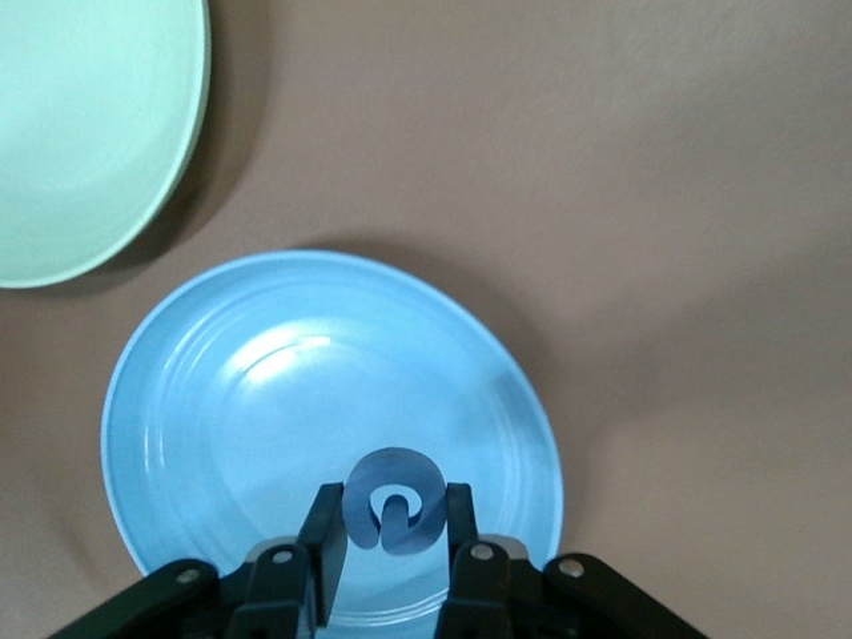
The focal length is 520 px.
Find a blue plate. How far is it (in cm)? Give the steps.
Pixel: (288, 365)
Opposite edges: (103, 414), (541, 406)
Size in pixels = √((541 - 103)² + (414 - 406)²) = 438 px
True size ≈ 18.6 cm
Distance from the camera = focal length · true size / size in pixels = 520 · 18.6 / 438 = 22.1 cm
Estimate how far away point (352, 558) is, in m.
0.24
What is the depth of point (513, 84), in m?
0.20
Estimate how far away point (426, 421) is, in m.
0.23
